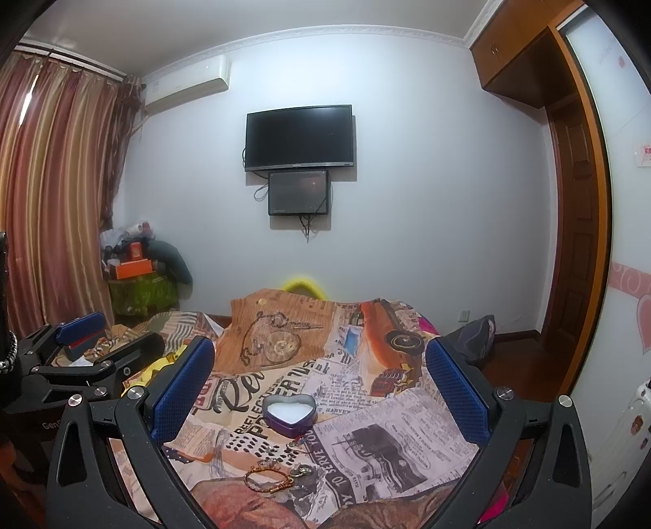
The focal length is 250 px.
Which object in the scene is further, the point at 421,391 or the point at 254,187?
the point at 254,187

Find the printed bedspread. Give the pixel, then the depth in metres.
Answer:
(387, 440), 0.341 metres

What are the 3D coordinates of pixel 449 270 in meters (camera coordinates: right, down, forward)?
(0.931, 0.010, 1.601)

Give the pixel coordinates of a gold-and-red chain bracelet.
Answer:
(269, 477)

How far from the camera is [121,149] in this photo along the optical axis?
5.169 ft

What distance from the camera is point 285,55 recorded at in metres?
1.416

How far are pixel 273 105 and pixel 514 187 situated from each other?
1.909 meters

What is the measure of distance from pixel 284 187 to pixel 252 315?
3.149 feet

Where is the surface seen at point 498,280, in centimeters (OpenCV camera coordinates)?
(138.8, 8.5, 155.9)

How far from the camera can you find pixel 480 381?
0.079 m

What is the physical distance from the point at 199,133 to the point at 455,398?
2.141 metres

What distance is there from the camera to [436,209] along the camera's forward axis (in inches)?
60.33

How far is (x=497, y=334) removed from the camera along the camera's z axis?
1650 mm

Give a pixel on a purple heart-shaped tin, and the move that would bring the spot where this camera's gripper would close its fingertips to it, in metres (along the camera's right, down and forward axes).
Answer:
(290, 413), offset (-0.050, 0.227, 0.273)

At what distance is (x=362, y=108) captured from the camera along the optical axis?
4.784 feet

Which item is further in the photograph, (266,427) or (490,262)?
(490,262)

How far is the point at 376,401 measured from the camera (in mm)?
464

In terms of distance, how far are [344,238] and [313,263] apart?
0.880 feet

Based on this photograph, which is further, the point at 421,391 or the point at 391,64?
the point at 391,64

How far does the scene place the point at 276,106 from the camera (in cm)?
151.9
